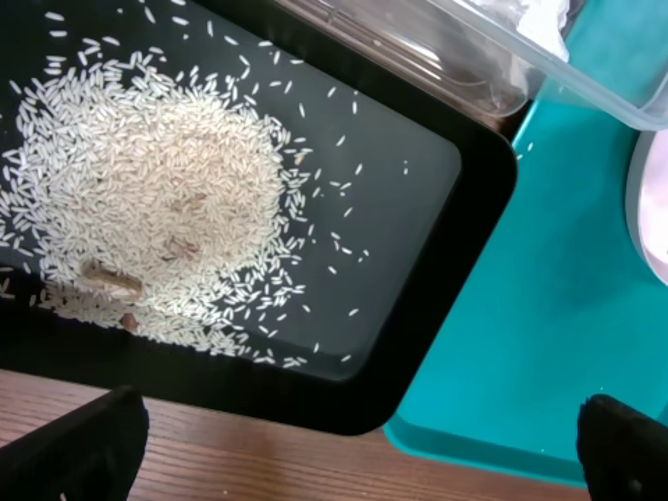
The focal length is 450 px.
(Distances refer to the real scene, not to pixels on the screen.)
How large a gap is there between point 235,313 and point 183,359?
0.038 meters

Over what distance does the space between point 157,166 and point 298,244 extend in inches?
3.22

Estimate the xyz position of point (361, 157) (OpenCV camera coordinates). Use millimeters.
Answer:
(15, -51, 249)

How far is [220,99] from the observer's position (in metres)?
0.223

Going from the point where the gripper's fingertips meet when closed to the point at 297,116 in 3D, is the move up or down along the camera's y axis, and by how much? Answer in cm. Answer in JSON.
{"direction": "up", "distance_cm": 10.3}

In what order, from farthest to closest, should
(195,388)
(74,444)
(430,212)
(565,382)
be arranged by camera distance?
1. (565,382)
2. (430,212)
3. (195,388)
4. (74,444)

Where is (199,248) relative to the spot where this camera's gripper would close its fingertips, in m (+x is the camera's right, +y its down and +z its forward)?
(-0.076, -0.035, 0.149)

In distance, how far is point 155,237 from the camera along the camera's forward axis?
0.777 ft

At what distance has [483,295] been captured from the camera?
30.0cm

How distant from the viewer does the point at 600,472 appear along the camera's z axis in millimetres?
84

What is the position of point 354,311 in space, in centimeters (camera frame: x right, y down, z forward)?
(1.3, 3.7, 28.1)

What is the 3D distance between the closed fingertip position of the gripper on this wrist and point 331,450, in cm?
24.7

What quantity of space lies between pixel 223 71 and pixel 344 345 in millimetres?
172

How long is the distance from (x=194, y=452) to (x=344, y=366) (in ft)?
0.360

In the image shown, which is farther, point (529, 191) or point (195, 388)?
point (529, 191)

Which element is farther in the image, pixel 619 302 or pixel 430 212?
pixel 619 302

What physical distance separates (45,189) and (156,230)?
51mm

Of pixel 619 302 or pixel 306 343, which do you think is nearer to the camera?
pixel 306 343

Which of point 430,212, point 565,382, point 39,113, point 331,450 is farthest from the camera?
point 565,382

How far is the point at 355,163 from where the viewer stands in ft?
0.818

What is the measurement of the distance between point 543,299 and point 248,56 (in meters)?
0.248

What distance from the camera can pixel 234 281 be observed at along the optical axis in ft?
0.837

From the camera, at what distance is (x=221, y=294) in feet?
0.841

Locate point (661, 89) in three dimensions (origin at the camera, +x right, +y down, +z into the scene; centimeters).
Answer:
(13.0, -6.4, 17.0)

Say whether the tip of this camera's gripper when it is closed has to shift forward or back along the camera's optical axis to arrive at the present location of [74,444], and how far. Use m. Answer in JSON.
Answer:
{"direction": "back", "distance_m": 0.020}

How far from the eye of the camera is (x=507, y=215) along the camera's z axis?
0.283m

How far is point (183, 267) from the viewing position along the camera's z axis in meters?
0.246
